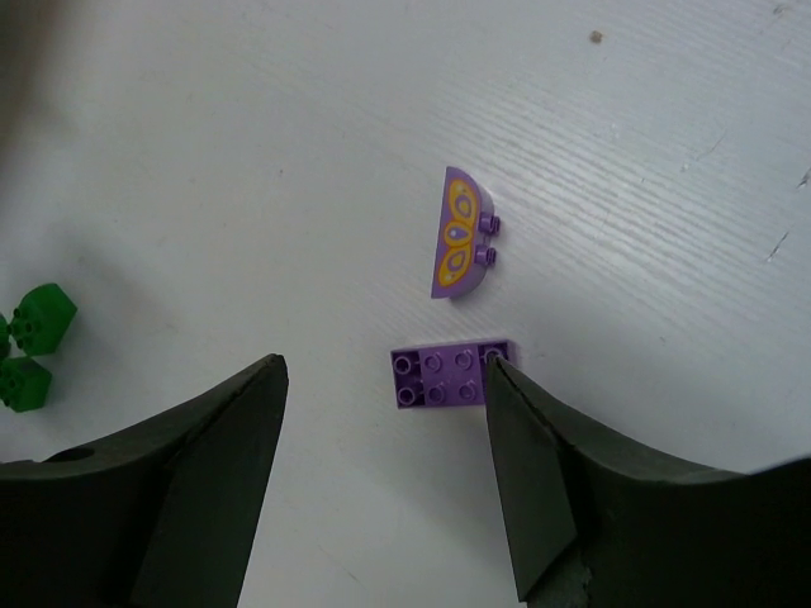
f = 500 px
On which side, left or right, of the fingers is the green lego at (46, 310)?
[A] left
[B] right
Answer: [A] left
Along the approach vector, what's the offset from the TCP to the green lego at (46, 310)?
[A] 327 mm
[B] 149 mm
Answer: [B] 149 mm
